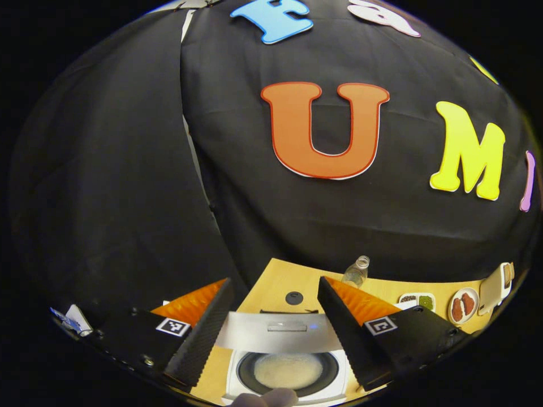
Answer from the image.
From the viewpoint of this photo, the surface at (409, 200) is 37.0 centimeters away.
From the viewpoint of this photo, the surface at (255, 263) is 71.2 centimeters away.
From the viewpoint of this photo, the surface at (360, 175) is 39.8 centimeters away.
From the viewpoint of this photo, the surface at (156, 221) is 48.4 centimeters away.
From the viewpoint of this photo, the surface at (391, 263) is 47.7 centimeters away.
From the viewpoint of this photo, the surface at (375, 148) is 35.1 centimeters away.
